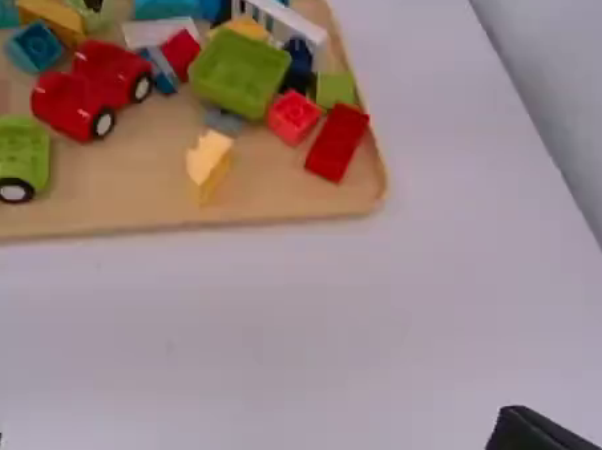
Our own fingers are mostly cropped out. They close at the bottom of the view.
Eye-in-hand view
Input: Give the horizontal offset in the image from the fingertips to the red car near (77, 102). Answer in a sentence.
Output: It comes to 127 millimeters left.
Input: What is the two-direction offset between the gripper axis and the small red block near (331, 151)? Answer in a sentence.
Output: To center the small red block near (331, 151) on the tool axis, the gripper moves 66 millimeters right and 37 millimeters down.
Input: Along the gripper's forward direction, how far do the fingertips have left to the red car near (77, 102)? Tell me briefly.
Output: Looks like 330 millimeters.
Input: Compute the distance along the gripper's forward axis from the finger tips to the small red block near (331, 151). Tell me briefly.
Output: 327 millimeters from the fingertips.
